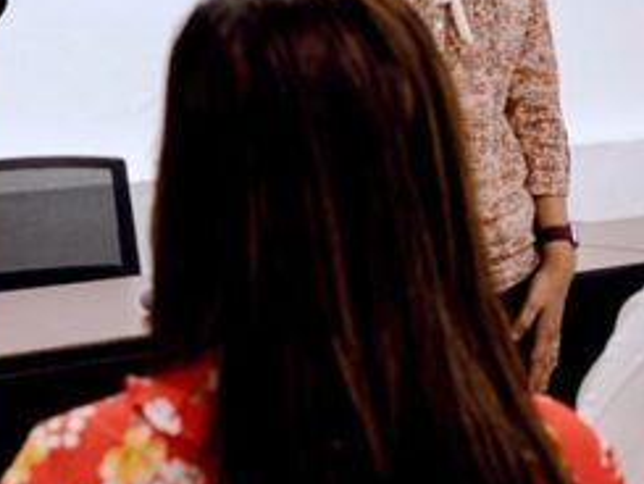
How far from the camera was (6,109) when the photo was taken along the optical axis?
4.24 m

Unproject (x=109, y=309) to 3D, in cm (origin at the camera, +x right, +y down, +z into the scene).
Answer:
(-43, 13, 302)

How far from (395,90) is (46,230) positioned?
2.60 meters

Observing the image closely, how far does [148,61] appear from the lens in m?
4.51

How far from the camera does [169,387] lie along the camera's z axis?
91 centimetres

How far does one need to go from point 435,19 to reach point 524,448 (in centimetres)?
121

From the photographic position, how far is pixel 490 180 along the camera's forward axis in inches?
82.1

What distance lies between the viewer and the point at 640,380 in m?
1.11

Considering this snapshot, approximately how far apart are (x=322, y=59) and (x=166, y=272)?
0.16 meters

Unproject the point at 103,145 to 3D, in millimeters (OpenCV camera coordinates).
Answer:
(-650, -285, 4434)

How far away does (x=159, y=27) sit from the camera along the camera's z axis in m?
4.52

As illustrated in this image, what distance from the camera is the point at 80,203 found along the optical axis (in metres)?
3.46

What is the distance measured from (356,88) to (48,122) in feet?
11.6

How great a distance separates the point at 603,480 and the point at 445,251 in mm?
195

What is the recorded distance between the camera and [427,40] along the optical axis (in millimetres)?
937

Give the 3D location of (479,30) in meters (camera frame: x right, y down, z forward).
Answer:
(0.22, -0.29, 2.10)

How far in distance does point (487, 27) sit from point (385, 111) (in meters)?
1.26

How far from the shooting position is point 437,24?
2.06 m
